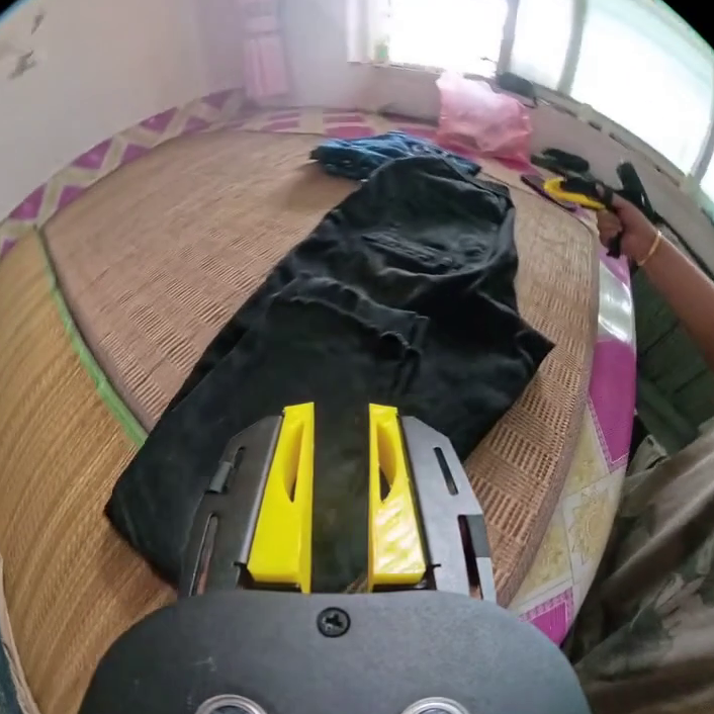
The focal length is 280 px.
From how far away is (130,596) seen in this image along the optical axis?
0.790ft

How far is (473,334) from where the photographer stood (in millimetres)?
503

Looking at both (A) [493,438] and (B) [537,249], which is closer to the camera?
(A) [493,438]

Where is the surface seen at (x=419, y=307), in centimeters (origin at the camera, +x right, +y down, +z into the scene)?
(11.6, -9.3, 53.0)

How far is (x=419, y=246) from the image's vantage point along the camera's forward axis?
2.152 feet

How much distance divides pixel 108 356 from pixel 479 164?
1.604 metres

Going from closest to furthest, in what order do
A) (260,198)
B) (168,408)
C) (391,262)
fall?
(168,408) → (391,262) → (260,198)

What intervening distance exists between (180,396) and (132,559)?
0.282m

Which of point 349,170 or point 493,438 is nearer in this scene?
point 493,438

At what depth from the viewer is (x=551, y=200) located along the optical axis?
105.1cm

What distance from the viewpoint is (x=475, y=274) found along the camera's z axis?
1.838 ft

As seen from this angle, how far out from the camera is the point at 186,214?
82.5 centimetres

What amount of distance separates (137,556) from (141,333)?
0.449 meters

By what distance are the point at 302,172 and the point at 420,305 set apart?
820 mm

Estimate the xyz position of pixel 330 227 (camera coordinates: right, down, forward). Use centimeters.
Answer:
(-6.1, -31.5, 66.2)

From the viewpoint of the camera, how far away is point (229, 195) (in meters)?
0.885

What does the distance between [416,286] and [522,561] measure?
0.516 meters

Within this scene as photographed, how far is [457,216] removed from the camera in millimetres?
736

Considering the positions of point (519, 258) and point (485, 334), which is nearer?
point (485, 334)

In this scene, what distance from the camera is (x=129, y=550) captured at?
0.925ft

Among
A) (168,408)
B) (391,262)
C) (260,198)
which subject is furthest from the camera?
(260,198)

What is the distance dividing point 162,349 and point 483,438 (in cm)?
61.6

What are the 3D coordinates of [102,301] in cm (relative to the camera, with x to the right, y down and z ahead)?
(-67.4, -18.1, 58.2)
